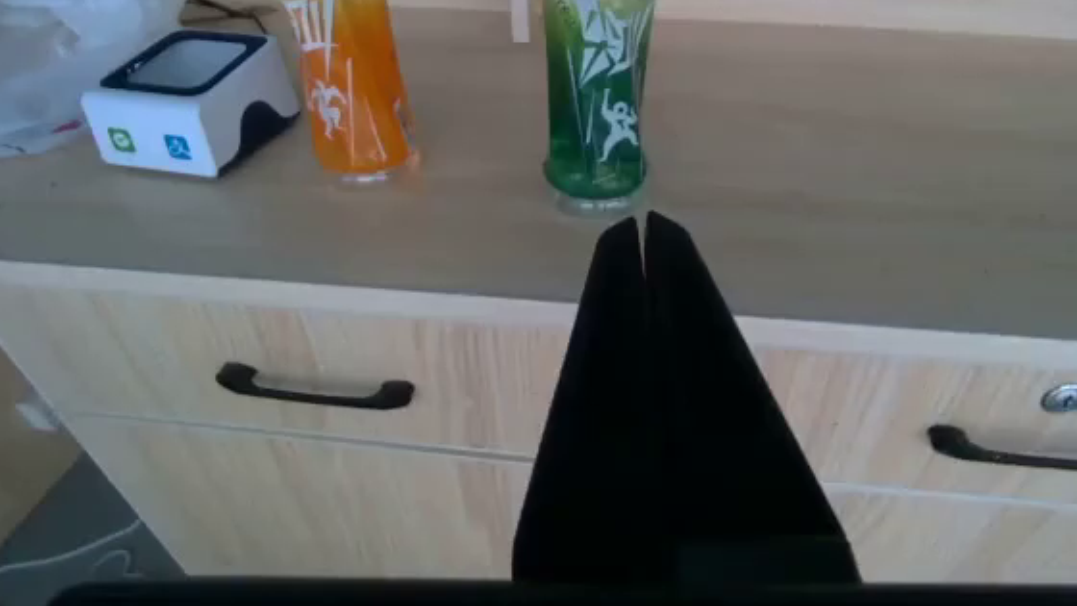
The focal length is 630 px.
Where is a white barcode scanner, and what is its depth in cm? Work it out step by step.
Position in the image: (197, 102)
Edge pixels: (107, 162), (277, 49)
Size in pixels = sqrt((277 - 107)^2 + (162 - 49)^2) = 204 px
Physical size: about 14.3 cm
Depth = focal length * physical size / size in pixels = 630 * 14.3 / 204 = 44.2 cm
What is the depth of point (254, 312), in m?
0.371
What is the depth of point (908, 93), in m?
0.591
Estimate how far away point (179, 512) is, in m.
0.513
